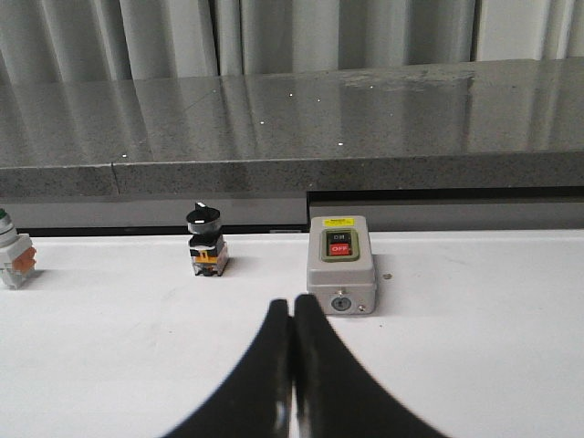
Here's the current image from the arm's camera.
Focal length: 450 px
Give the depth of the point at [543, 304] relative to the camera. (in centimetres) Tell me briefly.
The point at [543, 304] lies at roughly 39.2cm from the camera.

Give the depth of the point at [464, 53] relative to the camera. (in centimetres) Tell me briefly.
The point at [464, 53] lies at roughly 101.5cm from the camera.

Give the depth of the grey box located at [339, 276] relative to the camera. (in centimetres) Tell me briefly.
The grey box located at [339, 276] lies at roughly 37.6cm from the camera.

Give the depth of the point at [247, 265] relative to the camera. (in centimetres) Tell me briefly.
The point at [247, 265] lies at roughly 48.0cm from the camera.

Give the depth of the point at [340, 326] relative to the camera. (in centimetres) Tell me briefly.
The point at [340, 326] lies at roughly 38.5cm from the camera.

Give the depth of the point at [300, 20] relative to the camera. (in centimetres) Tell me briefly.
The point at [300, 20] lies at roughly 104.5cm from the camera.

